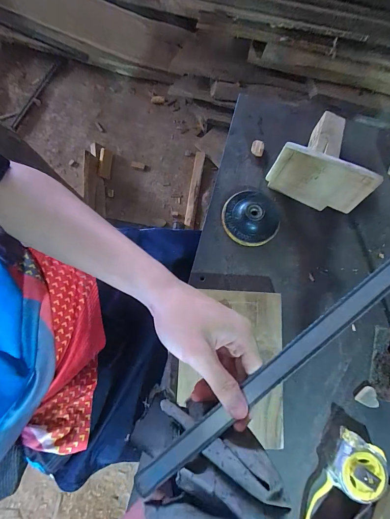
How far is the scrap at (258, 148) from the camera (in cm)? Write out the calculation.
Endpoints: (257, 140), (257, 157)
Physical span ~ 3.0 cm
Span in pixels = 157 - 140 = 17 px
Focal length ~ 280 px
Distance from the camera = focal length * physical span / span in pixels = 280 * 3.0 / 17 = 49.4 cm
